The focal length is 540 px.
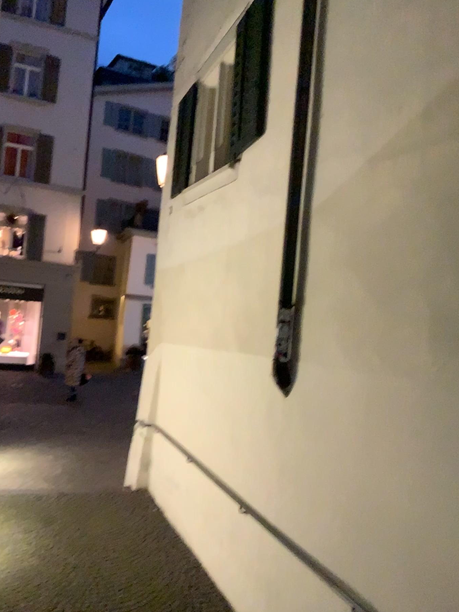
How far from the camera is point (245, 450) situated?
421 centimetres

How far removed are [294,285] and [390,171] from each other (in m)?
1.04

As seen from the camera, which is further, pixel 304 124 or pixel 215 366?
pixel 215 366

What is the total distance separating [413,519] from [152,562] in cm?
326

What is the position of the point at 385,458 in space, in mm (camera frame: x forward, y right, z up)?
(2648, 759, -738)

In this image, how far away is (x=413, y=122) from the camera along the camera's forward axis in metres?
2.64

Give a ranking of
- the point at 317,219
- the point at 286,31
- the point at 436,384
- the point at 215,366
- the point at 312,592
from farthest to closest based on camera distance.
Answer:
the point at 215,366
the point at 286,31
the point at 317,219
the point at 312,592
the point at 436,384

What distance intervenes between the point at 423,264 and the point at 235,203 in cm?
264

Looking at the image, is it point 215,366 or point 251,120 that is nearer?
point 251,120

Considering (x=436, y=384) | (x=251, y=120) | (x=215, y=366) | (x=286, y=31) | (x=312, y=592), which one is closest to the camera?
(x=436, y=384)

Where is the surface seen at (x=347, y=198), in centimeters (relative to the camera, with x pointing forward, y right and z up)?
(318, 70, 63)

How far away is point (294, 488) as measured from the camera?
3451 millimetres

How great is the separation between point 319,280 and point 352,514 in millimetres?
1365

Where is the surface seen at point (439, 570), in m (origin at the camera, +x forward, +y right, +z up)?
(2.27, 0.87, -1.09)

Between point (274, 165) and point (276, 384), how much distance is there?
1668mm

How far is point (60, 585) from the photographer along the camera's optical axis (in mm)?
4457

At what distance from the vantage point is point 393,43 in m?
2.84

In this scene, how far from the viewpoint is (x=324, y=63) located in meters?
3.53

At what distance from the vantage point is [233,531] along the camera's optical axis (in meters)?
4.28

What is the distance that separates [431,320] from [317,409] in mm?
1088

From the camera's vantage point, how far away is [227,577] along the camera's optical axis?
4321 millimetres

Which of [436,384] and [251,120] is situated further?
[251,120]

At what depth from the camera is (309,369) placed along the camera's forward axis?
344cm
